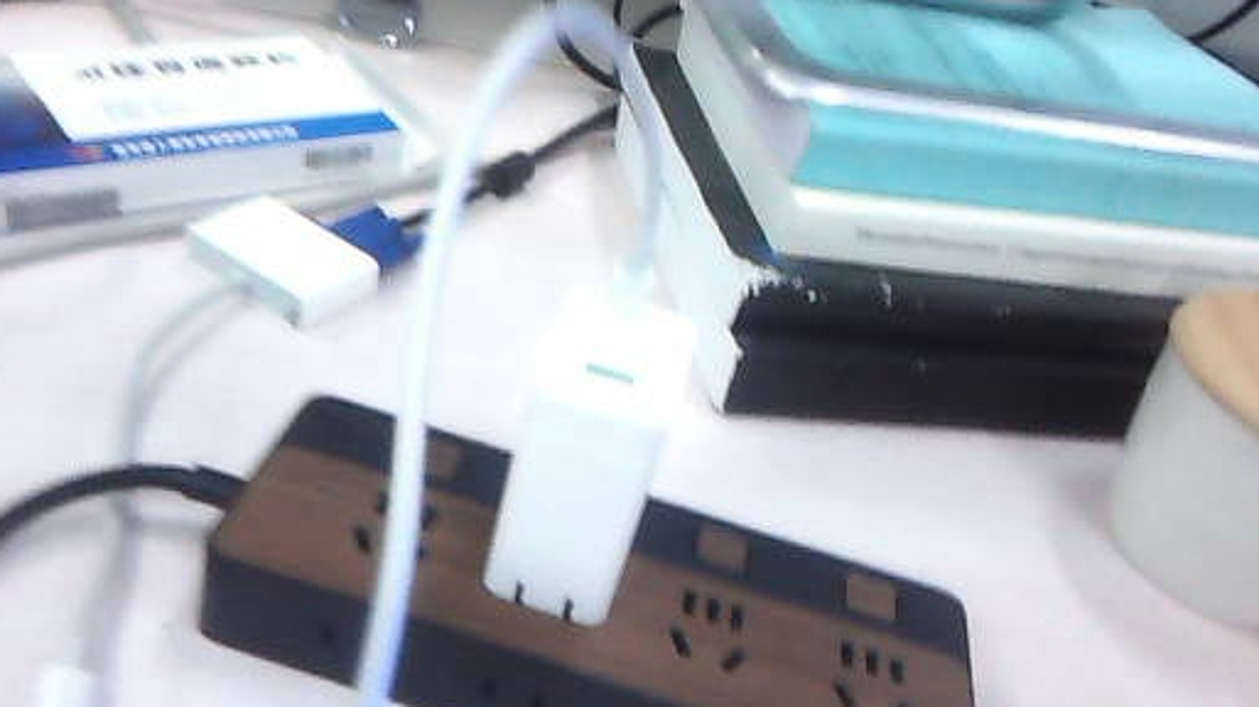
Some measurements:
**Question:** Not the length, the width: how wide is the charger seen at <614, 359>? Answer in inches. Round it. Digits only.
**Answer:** 1

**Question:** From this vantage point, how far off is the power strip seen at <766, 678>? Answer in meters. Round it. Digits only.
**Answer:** 0.27

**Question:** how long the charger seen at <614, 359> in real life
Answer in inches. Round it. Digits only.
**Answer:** 3

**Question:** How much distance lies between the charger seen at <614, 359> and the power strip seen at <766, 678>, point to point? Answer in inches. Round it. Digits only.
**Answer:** 4

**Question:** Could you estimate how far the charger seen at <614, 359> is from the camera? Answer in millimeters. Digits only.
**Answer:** 250

